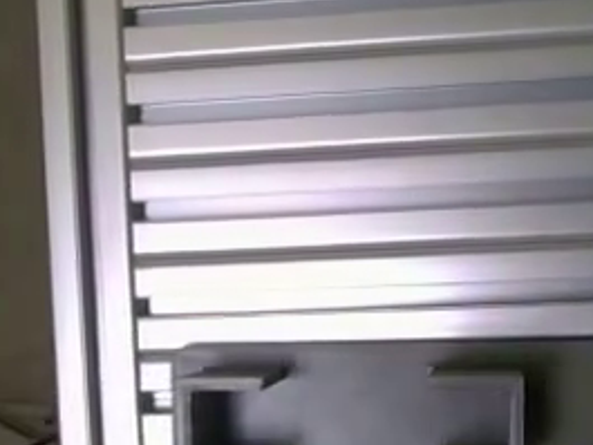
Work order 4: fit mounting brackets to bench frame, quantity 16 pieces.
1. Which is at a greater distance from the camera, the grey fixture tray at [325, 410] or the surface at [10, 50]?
surface at [10, 50]
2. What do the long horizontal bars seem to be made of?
Metal, probably aluminium
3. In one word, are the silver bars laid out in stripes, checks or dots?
Stripes
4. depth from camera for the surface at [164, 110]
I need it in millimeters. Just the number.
382
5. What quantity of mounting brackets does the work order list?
16 pieces
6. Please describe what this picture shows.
A dark grey fixture with raised brackets sits in front of a surface of shiny silver horizontal bars, with silver rails running along the left side.
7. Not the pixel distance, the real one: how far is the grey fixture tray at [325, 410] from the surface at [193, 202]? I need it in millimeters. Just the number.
102
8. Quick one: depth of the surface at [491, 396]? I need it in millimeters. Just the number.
338
